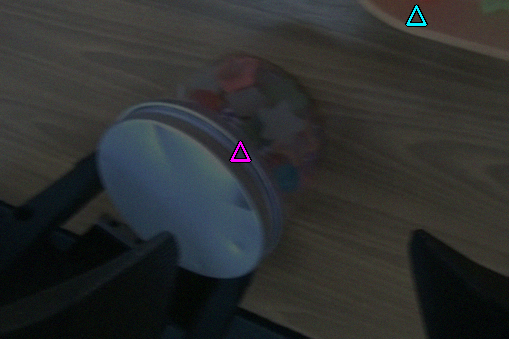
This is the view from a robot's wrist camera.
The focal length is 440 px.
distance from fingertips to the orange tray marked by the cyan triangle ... 3.2 inches
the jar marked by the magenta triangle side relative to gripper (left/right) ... left
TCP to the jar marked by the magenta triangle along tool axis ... 1.2 inches
